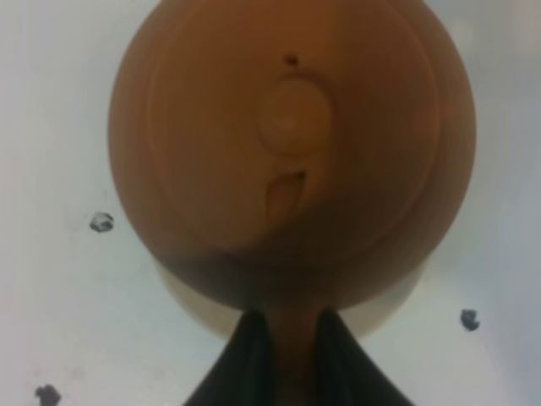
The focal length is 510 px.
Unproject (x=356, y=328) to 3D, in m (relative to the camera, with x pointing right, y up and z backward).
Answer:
(0.033, -0.049, -0.205)

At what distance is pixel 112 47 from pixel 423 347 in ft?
0.56

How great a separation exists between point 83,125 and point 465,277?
16.2cm

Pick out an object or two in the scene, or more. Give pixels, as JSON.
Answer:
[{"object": "brown teapot", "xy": [292, 144]}]

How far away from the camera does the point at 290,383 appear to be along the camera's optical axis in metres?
0.11

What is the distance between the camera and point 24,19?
202mm

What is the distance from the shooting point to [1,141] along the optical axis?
201mm

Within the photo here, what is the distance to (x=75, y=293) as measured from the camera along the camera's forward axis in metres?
0.20

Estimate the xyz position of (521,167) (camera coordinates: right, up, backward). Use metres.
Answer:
(0.100, 0.015, -0.209)

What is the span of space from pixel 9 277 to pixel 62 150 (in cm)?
5.3

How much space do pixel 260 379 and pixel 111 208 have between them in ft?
0.42

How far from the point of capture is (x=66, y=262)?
7.90 inches

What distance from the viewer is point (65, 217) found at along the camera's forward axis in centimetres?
20.1

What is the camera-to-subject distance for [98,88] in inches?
7.93

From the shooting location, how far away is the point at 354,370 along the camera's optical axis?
3.51 inches
